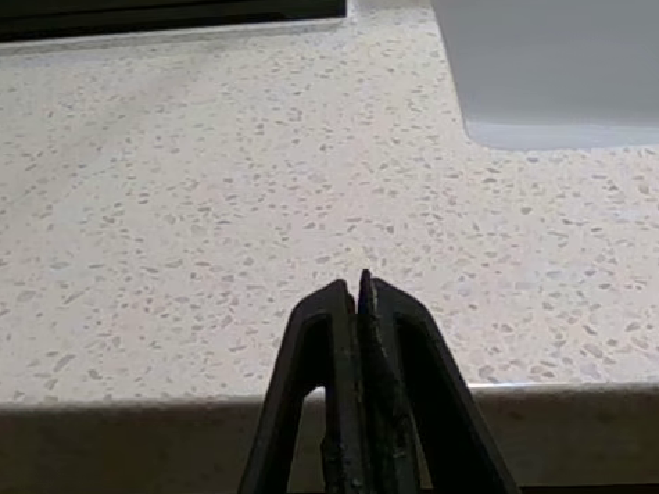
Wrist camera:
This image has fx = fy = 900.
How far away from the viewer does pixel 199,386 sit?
Around 240 mm

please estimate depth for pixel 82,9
Around 463 mm

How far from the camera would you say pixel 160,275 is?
Around 286 mm

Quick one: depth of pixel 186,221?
Around 312 mm

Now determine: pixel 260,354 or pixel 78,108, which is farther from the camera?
Pixel 78,108

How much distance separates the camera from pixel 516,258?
Around 280 mm

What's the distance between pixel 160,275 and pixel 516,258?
Around 111 mm

